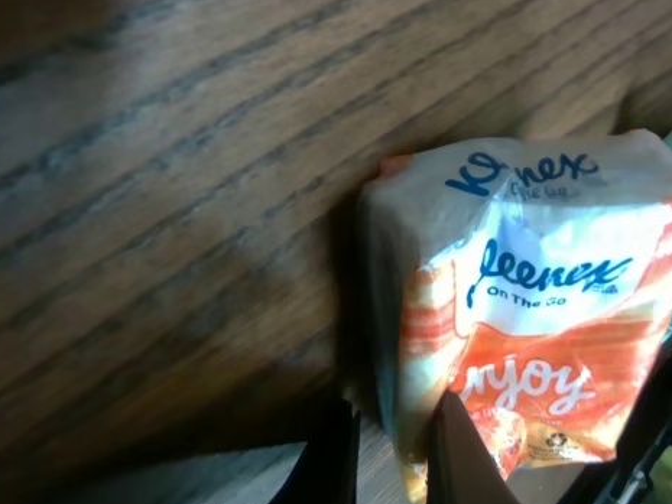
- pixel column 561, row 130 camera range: 10.6 centimetres
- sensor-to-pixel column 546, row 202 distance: 7.0 centimetres
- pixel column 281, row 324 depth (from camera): 7.5 centimetres
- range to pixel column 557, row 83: 9.5 centimetres
